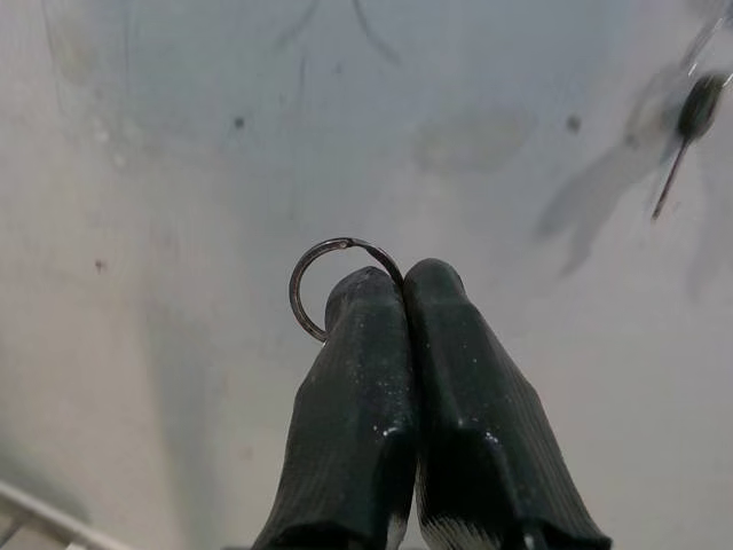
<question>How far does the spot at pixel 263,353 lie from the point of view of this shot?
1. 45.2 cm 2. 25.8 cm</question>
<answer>1. 45.2 cm</answer>
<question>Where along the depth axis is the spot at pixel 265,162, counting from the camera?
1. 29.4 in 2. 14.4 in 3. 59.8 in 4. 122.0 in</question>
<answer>2. 14.4 in</answer>
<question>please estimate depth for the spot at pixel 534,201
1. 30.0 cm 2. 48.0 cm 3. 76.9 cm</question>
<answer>1. 30.0 cm</answer>
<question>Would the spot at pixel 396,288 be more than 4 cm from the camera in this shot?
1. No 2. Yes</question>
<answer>2. Yes</answer>
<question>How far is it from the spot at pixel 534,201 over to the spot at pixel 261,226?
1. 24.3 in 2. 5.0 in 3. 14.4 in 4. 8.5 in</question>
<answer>4. 8.5 in</answer>
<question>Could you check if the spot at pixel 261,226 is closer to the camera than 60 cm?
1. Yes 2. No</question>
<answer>1. Yes</answer>
